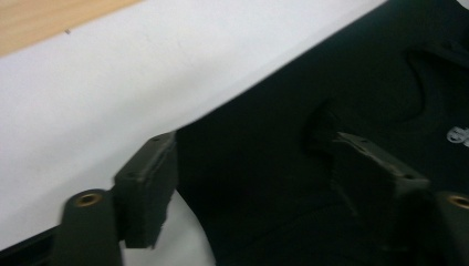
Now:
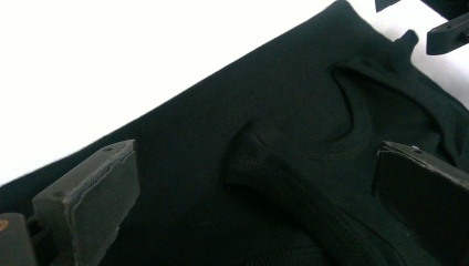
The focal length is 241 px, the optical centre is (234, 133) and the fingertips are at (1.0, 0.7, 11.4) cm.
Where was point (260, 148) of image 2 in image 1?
[336, 122]
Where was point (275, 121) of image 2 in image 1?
[349, 101]
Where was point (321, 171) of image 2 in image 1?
[389, 146]
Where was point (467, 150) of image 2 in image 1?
out of view
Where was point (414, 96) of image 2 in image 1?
out of view
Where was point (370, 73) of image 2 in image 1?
[448, 56]
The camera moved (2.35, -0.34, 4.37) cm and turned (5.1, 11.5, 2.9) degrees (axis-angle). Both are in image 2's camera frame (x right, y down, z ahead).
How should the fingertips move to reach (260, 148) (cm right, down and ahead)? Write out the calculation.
In image 1: (336, 122)
Lens distortion: small
With the camera's turn undone = (336, 122) rotated by (-5.1, -11.5, -2.9) degrees = (283, 140)
Disparity in x = 283 - 260 = 23 px
Pixels from centre = 283 - 234 = 49 px
Depth = (focal length * move right - pixels from centre * move ahead) / disparity = (241 * 2.35 - 49 * 4.37) / 23 = (566.35 - 214.13) / 23 = 352.22 / 23 = 15.3 cm
Right of the camera = (x - centre x) * depth / focal length = (260 - 234) * 15.3 / 241 = 1.7 cm
Down from the camera = (y - centre y) * depth / focal length = (148 - 133) * 15.3 / 241 = 1.0 cm
From the fingertips = (right, down, depth) - fingertips = (1.7, 1.0, 15.3) - (1.0, 0.7, 11.4) = (0.7, 0.3, 3.9) cm
Would the fingertips close on that exact spot? no
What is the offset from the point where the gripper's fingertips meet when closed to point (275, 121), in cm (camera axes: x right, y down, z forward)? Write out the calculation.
In image 1: (349, 101)
Lens distortion: small
With the camera's turn undone = (349, 101) rotated by (-5.1, -11.5, -2.9) degrees = (292, 120)
Disparity in x = 292 - 275 = 17 px
Pixels from centre = 292 - 234 = 58 px
Depth = (focal length * move right - pixels from centre * move ahead) / disparity = (241 * 2.35 - 58 * 4.37) / 17 = (566.35 - 253.46) / 17 = 312.89 / 17 = 18.4 cm
Right of the camera = (x - centre x) * depth / focal length = (275 - 234) * 18.4 / 241 = 3.1 cm
Down from the camera = (y - centre y) * depth / focal length = (121 - 133) * 18.4 / 241 = -0.9 cm
From the fingertips = (right, down, depth) - fingertips = (3.1, -0.9, 18.4) - (1.0, 0.7, 11.4) = (2.1, -1.6, 7.0) cm
Would the fingertips close on that exact spot? no
